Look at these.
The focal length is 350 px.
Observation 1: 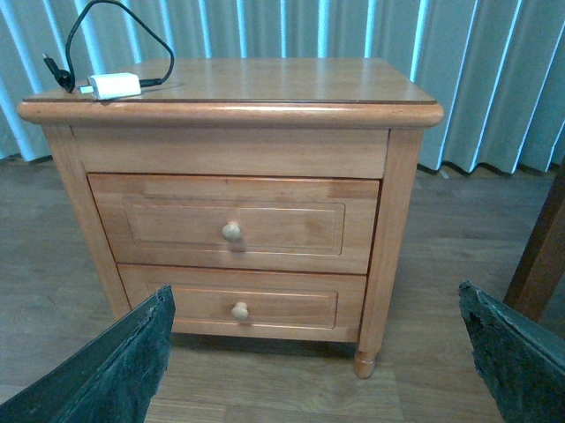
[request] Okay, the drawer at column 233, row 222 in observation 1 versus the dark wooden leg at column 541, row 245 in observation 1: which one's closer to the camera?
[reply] the drawer
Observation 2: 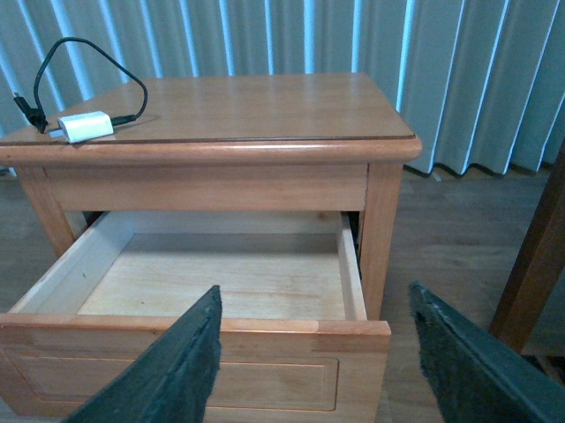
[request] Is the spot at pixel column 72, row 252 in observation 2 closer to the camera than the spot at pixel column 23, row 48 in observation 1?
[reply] yes
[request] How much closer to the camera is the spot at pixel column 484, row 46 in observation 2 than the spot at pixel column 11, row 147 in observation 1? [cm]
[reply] 35.7 cm
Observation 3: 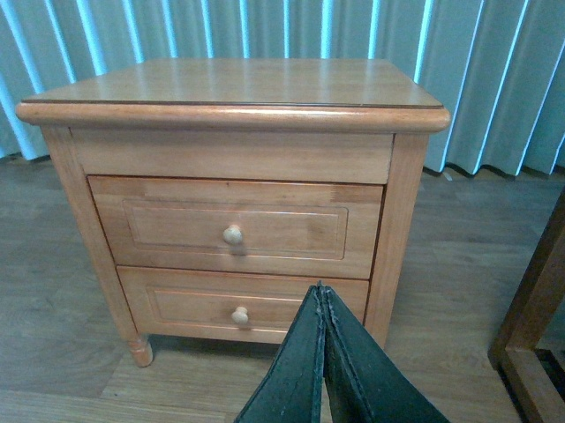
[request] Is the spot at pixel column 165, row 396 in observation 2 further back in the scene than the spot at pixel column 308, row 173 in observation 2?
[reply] no
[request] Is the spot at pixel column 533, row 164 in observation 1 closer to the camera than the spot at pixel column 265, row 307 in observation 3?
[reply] no
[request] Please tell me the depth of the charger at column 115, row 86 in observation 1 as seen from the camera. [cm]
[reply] 38.2 cm
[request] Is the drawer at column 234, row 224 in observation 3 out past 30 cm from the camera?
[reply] yes
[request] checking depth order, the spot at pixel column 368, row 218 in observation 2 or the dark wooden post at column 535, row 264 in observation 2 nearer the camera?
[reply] the spot at pixel column 368, row 218 in observation 2
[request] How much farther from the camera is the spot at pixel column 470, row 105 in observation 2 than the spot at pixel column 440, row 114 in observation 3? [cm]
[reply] 95.0 cm
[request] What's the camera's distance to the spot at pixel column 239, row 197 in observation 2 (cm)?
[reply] 41.1 cm
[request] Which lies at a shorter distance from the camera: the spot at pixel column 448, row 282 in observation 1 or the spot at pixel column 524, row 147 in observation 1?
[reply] the spot at pixel column 448, row 282 in observation 1
